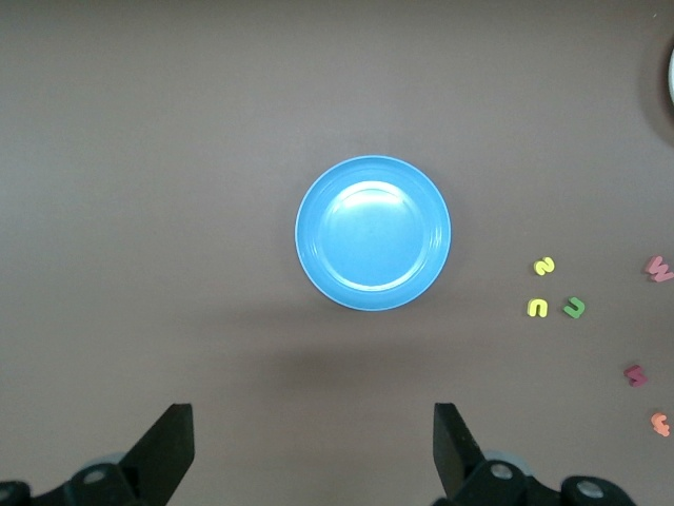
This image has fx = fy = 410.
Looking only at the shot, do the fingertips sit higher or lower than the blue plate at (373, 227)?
lower
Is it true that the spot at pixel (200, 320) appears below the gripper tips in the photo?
no
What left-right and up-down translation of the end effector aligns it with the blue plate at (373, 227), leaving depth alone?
0.053 meters right; 0.069 meters up
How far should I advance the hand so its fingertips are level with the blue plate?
0.377 meters
